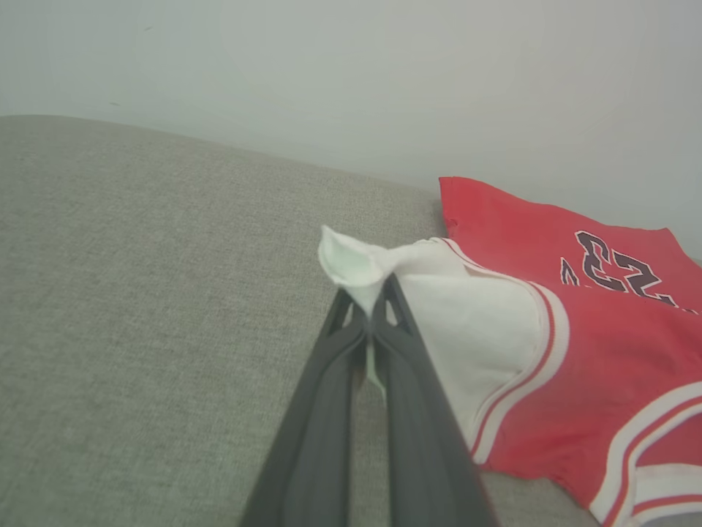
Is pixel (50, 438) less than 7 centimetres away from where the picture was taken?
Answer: No
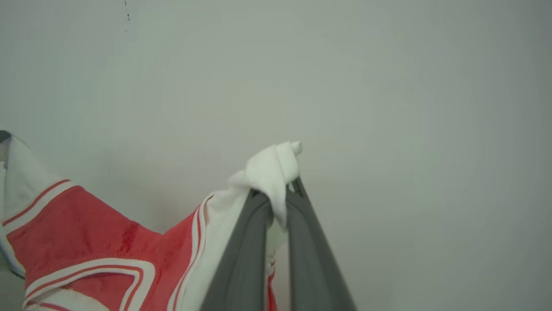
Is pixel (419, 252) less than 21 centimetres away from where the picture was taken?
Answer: No
